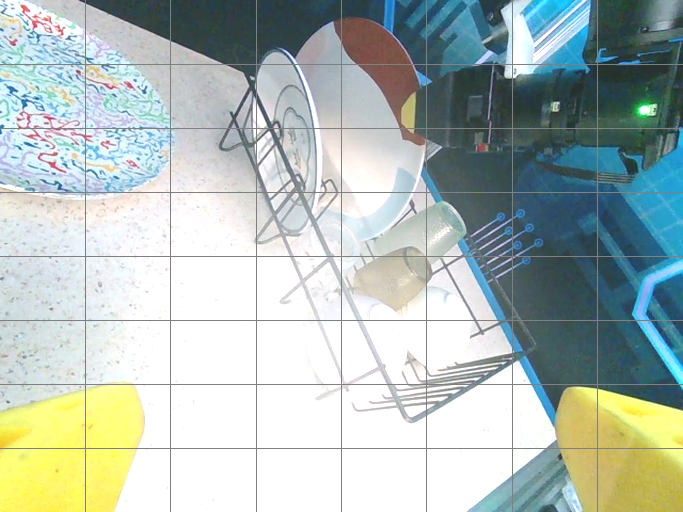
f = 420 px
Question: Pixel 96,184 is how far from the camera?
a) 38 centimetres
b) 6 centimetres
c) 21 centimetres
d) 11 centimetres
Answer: a) 38 centimetres

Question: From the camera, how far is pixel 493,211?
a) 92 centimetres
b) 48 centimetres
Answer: a) 92 centimetres

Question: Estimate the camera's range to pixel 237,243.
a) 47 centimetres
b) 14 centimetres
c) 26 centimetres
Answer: a) 47 centimetres

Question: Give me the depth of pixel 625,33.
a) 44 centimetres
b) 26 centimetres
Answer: b) 26 centimetres

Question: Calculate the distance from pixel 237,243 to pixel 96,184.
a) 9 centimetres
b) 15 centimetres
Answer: b) 15 centimetres

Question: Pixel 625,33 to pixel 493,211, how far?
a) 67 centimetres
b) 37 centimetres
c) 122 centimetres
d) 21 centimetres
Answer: a) 67 centimetres

